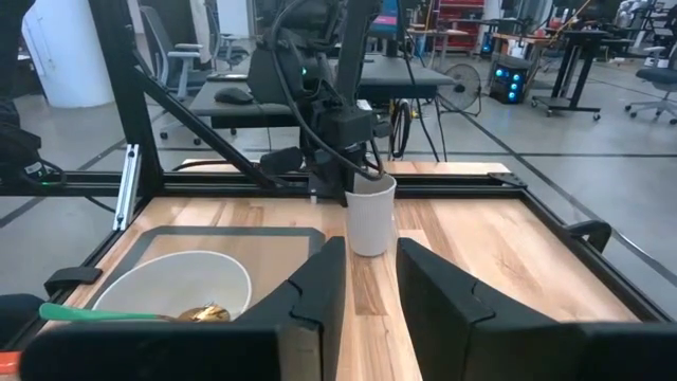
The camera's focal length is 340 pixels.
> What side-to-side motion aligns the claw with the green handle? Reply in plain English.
For the green handle: 27 cm to the left.
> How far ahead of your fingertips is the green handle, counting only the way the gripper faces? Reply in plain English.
16 cm.
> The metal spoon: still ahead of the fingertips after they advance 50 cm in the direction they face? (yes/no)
no
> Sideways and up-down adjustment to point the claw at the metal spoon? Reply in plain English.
I'd say 16 cm to the left and 22 cm down.
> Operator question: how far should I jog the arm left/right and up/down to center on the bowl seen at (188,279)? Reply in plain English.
The offset is 19 cm to the left and 19 cm down.
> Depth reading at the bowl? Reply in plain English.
41 cm from the camera.
